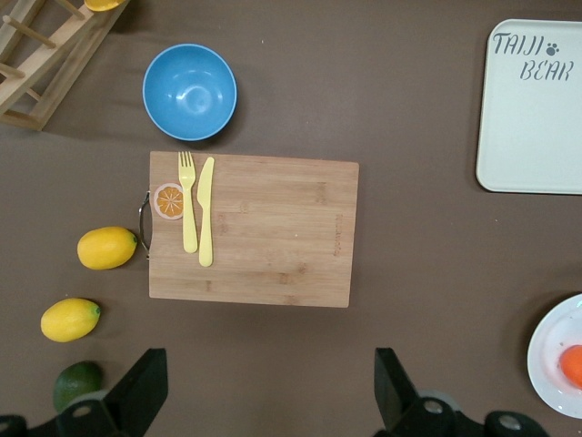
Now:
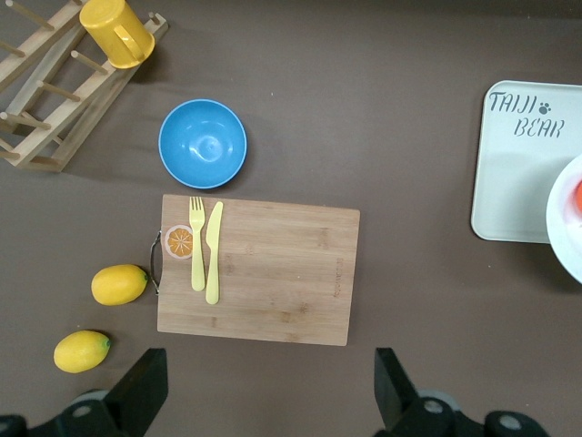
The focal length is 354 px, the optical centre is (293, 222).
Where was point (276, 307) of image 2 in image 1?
[274, 268]
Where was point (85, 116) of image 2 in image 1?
[64, 68]
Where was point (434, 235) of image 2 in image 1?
[437, 188]
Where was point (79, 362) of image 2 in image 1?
[68, 330]
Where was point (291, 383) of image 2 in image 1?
[291, 349]
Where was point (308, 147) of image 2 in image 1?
[302, 97]
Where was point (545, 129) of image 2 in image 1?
[553, 72]
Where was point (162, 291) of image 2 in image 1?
[153, 255]
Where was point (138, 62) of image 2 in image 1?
[117, 4]
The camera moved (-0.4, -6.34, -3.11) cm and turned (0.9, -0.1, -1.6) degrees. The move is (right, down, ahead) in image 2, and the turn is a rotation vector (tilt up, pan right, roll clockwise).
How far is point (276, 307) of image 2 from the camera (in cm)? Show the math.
Match in image 1: (274, 268)
Lens distortion: small
Corrected for the turn = (274, 268) rotated by (-0.9, 0.1, 1.6) degrees = (273, 273)
Shift in y = 273 - 307 = -34 px
Pixels from centre = 273 - 222 = 51 px
Depth = (focal length × move down - pixels from centre × move ahead) / shift = (354 × (-6.34) - 51 × (-3.11)) / (-34) = (-2244.36 - (-158.61)) / (-34) = -2085.75 / (-34) = 61.3 cm
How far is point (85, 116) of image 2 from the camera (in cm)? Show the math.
Match in image 1: (64, 68)
Lens distortion: small
Corrected for the turn = (64, 68) rotated by (-0.9, 0.1, 1.6) degrees = (71, 68)
Shift in y = 68 - 116 = -48 px
Pixels from centre = 68 - 222 = -154 px
Depth = (focal length × move down - pixels from centre × move ahead) / shift = (354 × (-6.34) - (-154) × (-3.11)) / (-48) = (-2244.36 - 478.94) / (-48) = -2723.3 / (-48) = 56.7 cm
